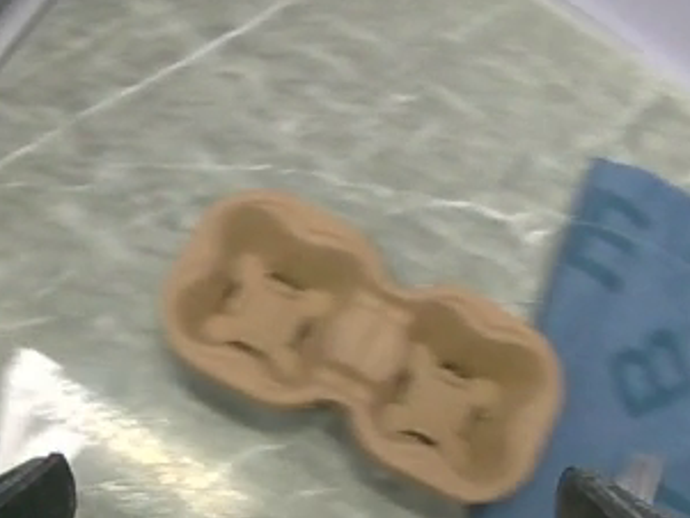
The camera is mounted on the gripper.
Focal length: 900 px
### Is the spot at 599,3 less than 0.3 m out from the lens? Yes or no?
No.

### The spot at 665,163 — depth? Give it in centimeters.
61.2 cm.

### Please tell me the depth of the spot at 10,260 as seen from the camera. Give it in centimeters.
50.9 cm.

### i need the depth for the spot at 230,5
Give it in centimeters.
59.0 cm.

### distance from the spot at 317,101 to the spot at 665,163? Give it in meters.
0.237 m.

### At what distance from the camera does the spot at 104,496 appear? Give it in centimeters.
47.5 cm.

